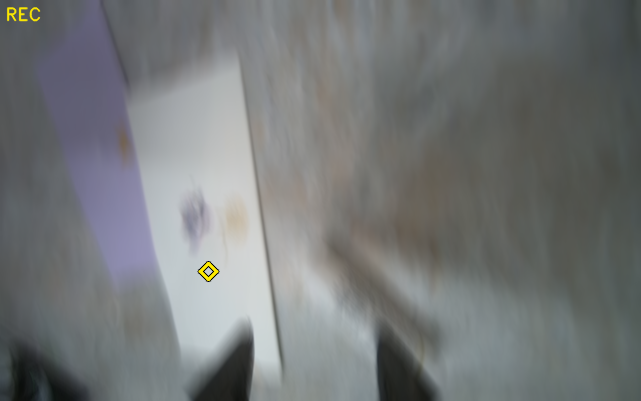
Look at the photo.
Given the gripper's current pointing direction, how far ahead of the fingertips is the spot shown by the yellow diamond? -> ~89 mm
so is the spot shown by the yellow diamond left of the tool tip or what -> yes
